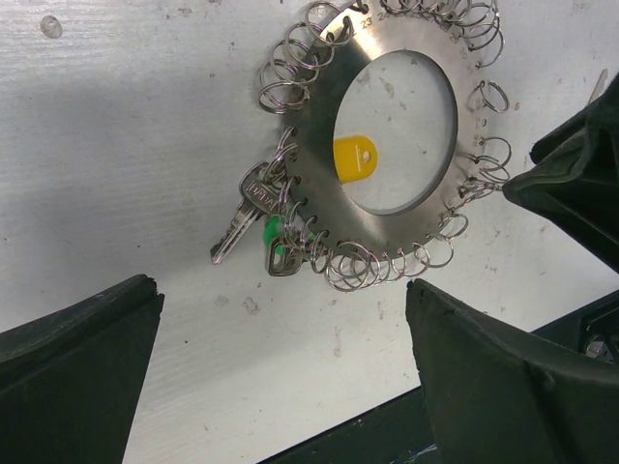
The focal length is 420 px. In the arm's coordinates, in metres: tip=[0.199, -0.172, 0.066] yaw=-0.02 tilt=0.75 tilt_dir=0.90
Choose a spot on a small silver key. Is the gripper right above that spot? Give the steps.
Small silver key: at (261, 198)
Spot straight below the gripper: (224, 239)
Error right in the picture ~ 0.020 m
Error up in the picture ~ 0.018 m
Picture right, in the arm's axes = (cos(yaw), sin(yaw)) = (cos(-0.02), sin(-0.02)) = (1.000, -0.020)
Picture up, in the arm's axes = (-sin(yaw), cos(yaw)) = (0.020, 1.000)
Move = error right * picture right + error up * picture up = 0.020 * (1.000, -0.020) + 0.018 * (0.020, 1.000) = (0.020, 0.018) m
Goal = tip + move = (0.199, -0.172) + (0.020, 0.018) = (0.219, -0.154) m
Distance to move = sqrt(0.020**2 + 0.018**2) = 0.027 m
Lined up (within 0.02 m)? 0.027 >= 0.02, so no
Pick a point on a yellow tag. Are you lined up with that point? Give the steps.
Yellow tag: at (355, 150)
Spot straight below the gripper: (224, 239)
Error right in the picture ~ 0.071 m
Error up in the picture ~ 0.038 m
Picture right, in the arm's axes = (cos(yaw), sin(yaw)) = (cos(-0.02), sin(-0.02)) = (1.000, -0.020)
Picture up, in the arm's axes = (-sin(yaw), cos(yaw)) = (0.020, 1.000)
Move = error right * picture right + error up * picture up = 0.071 * (1.000, -0.020) + 0.038 * (0.020, 1.000) = (0.072, 0.037) m
Goal = tip + move = (0.199, -0.172) + (0.072, 0.037) = (0.271, -0.135) m
Distance to move = sqrt(0.072**2 + 0.037**2) = 0.081 m
Lined up (within 0.02 m)? 0.081 >= 0.02, so no
